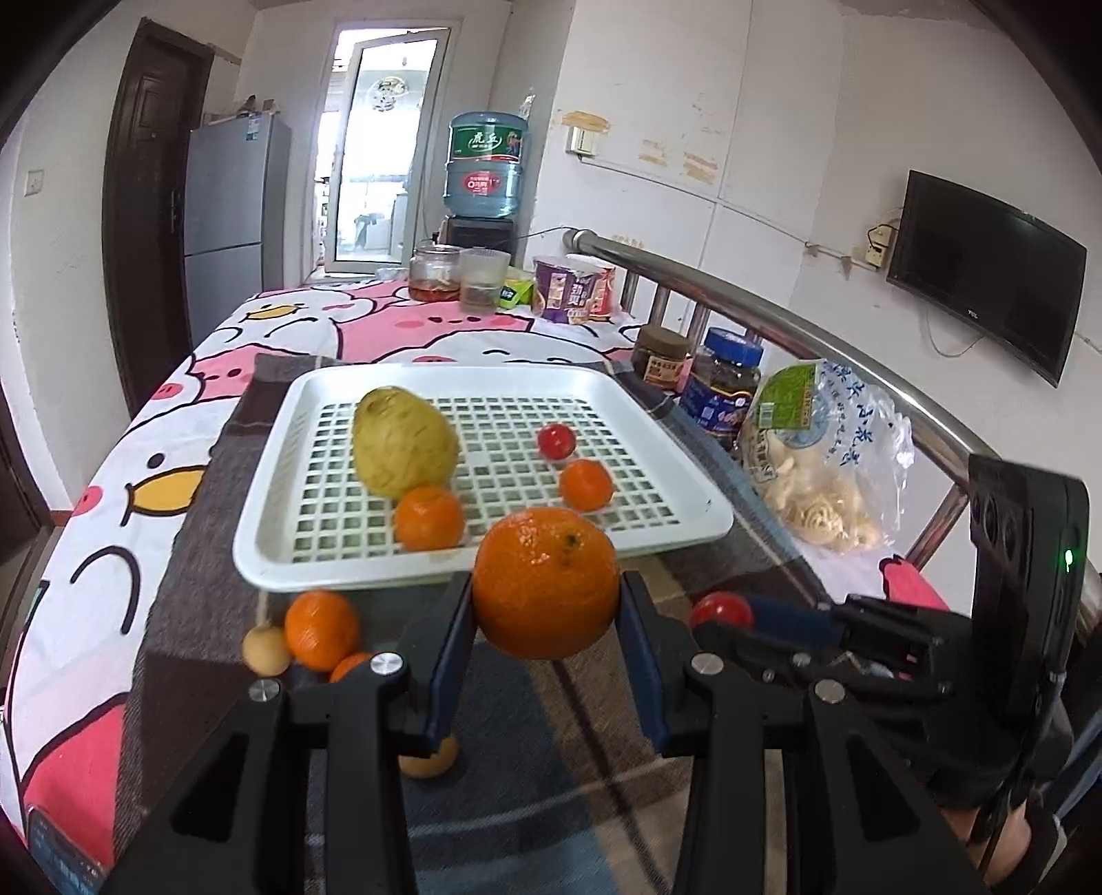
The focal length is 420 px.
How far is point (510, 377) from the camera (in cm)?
42.1
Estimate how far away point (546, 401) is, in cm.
42.4
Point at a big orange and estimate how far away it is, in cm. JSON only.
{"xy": [545, 582], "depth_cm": 10.1}
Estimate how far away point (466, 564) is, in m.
0.207
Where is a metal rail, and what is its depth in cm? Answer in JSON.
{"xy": [729, 303], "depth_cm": 62.7}
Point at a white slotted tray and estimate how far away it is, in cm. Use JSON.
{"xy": [311, 527], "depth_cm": 24.3}
